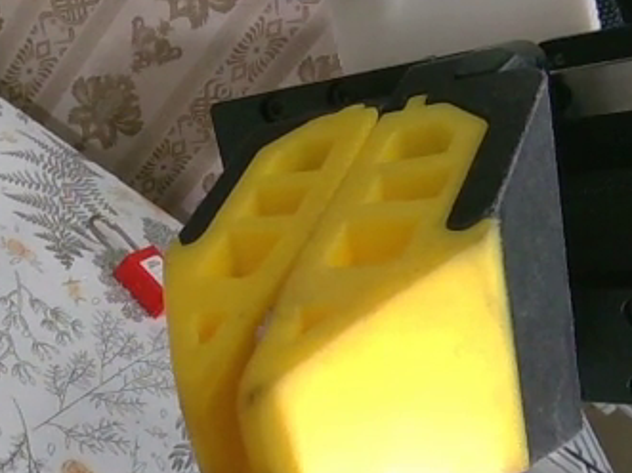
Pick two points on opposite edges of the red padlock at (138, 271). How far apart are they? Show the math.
True span ≈ 3.9 cm
Opposite edges: (137, 251), (140, 306)
Span in pixels = sqrt((140 - 137)^2 + (306 - 251)^2) = 55 px
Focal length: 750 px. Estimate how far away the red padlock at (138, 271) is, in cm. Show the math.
Depth = focal length * true span / span in pixels = 750 * 3.9 / 55 = 53.2 cm
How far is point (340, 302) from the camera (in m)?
0.087
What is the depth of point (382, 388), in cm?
8.5
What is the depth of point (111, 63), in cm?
63.1
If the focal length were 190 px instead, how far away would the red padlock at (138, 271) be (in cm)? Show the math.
Depth = focal length * true span / span in pixels = 190 * 3.9 / 55 = 13.5 cm
